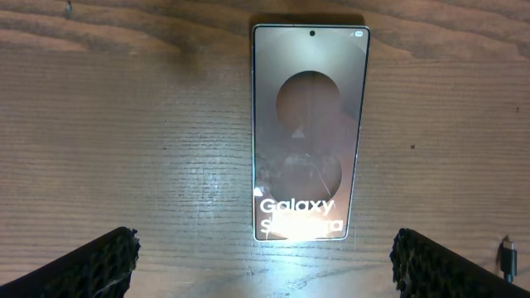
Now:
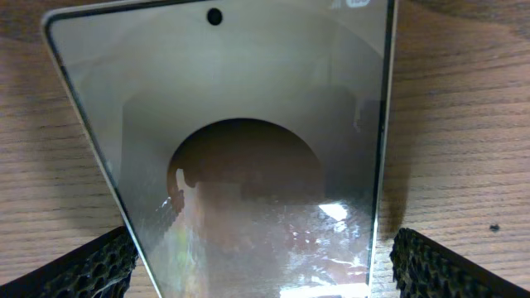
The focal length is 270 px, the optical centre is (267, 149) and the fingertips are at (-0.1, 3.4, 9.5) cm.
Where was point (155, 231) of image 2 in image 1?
[263, 119]
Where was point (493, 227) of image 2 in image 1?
[412, 146]
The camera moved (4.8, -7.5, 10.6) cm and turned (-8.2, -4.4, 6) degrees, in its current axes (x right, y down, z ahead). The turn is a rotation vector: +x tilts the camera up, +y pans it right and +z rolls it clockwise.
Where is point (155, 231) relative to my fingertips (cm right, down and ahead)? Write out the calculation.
Same point in image 1: (263, 119)
Lens distortion: small
With the camera's turn undone = (263, 119) rotated by (8.2, 4.4, -6) degrees = (279, 78)
Parallax in y = 78 - 231 = -153 px
Pixels from centre = 78 - 149 = -71 px
Depth = (focal length · move down - pixels from centre · move ahead) / parallax = (270 · (-7.5) - (-71) · 10.6) / (-153) = (-2025 - (-752.6)) / (-153) = -1272.4 / (-153) = 8.3 cm
Right of the camera = (x - centre x) · depth / focal length = (155 - 267) · 8.3 / 270 = -3.4 cm
Down from the camera = (y - centre y) · depth / focal length = (231 - 149) · 8.3 / 270 = 2.5 cm
From the fingertips = (right, down, depth) - fingertips = (-3.4, 2.5, 8.3) - (-0.1, 3.4, 9.5) = (-3.3, -0.9, -1.2) cm
If I closed now, would that point be between the fingertips? maybe
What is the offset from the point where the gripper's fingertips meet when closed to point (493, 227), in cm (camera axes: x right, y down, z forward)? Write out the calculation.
Same point in image 1: (412, 146)
Lens distortion: small
With the camera's turn undone = (412, 146) rotated by (8.2, 4.4, -6) degrees = (439, 89)
Parallax in y = 89 - 227 = -138 px
Pixels from centre = 89 - 149 = -60 px
Depth = (focal length · move down - pixels from centre · move ahead) / parallax = (270 · (-7.5) - (-60) · 10.6) / (-138) = (-2025 - (-636)) / (-138) = -1389 / (-138) = 10.1 cm
Right of the camera = (x - centre x) · depth / focal length = (493 - 267) · 10.1 / 270 = 8.5 cm
Down from the camera = (y - centre y) · depth / focal length = (227 - 149) · 10.1 / 270 = 2.9 cm
From the fingertips = (right, down, depth) - fingertips = (8.5, 2.9, 10.1) - (-0.1, 3.4, 9.5) = (8.6, -0.5, 0.6) cm
If I closed now, would that point be between the fingertips? no
